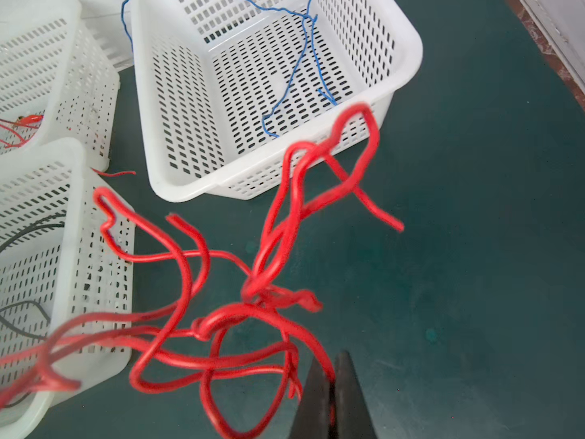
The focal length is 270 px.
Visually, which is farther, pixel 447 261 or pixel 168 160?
pixel 168 160

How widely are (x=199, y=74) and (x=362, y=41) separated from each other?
0.816ft

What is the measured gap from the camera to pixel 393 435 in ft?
0.727

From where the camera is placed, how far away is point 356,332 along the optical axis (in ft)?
0.843

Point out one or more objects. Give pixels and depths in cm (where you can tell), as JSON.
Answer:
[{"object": "thin red tangled cables", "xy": [266, 297]}, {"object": "dark green mat", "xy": [476, 272], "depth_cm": 23.2}]

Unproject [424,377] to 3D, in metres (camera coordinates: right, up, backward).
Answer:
(0.115, -0.129, -0.224)

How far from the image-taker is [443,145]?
0.279 metres

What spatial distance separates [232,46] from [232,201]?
0.258 meters

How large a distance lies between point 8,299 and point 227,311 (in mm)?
500

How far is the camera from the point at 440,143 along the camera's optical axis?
0.280m

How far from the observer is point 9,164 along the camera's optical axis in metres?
0.354

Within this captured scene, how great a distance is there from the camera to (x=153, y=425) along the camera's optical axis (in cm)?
30.5

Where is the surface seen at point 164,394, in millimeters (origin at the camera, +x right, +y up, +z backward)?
(-131, -171, -311)

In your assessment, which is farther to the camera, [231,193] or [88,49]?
[88,49]

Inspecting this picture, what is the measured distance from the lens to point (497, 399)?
0.200 meters

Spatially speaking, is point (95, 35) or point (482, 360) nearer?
point (482, 360)

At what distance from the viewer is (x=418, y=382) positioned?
0.225 metres

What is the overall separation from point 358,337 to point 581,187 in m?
0.248
